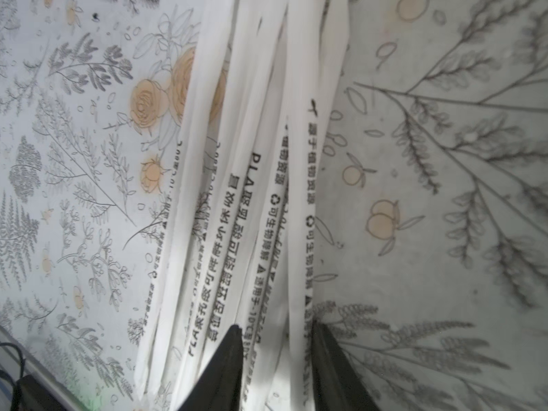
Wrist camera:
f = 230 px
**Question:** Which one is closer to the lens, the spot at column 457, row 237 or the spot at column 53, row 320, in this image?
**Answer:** spot at column 457, row 237

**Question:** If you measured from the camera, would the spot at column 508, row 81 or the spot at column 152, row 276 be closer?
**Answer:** spot at column 508, row 81

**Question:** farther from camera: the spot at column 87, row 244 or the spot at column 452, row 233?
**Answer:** spot at column 87, row 244

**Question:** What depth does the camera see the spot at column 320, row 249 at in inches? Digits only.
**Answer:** 3.7

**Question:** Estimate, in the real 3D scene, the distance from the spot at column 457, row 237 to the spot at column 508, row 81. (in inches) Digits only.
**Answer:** 1.8

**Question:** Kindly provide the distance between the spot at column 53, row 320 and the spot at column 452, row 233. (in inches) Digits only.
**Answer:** 12.1

